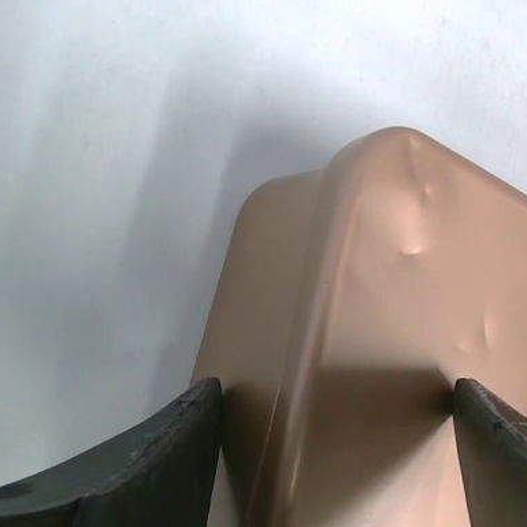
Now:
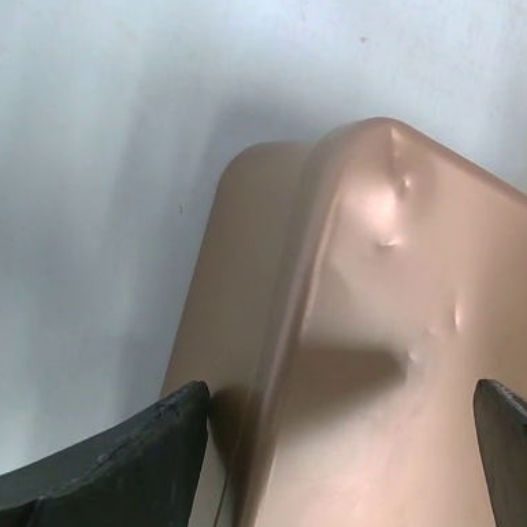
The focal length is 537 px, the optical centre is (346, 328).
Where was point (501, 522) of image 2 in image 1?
on the gripper
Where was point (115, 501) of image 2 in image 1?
on the gripper
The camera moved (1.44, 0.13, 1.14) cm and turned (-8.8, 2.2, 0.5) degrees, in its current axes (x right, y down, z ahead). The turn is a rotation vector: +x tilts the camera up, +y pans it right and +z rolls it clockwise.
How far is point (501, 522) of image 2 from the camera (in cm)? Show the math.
Match in image 1: it moves with the camera, so can't triangulate
Depth by eye ≈ 12.5 cm
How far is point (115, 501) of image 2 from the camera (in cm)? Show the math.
Match in image 1: it moves with the camera, so can't triangulate
Depth by eye ≈ 8.9 cm
